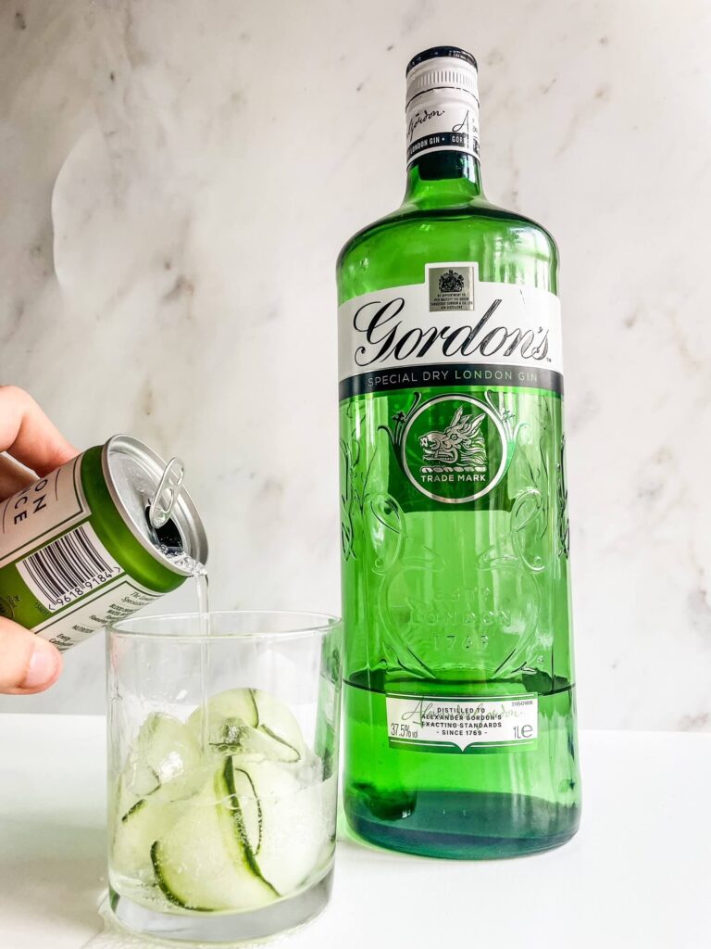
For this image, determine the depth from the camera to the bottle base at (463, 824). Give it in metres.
Maybe 0.474 metres.
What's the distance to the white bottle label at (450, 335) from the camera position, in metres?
I'd say 0.483 metres.
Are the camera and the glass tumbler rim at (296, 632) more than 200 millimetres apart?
Yes.
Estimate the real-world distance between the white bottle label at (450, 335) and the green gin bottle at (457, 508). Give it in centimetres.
About 6.7 centimetres, straight-line.
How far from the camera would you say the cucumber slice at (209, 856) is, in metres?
The depth is 0.400 metres.
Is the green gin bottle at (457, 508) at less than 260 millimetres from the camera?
No.
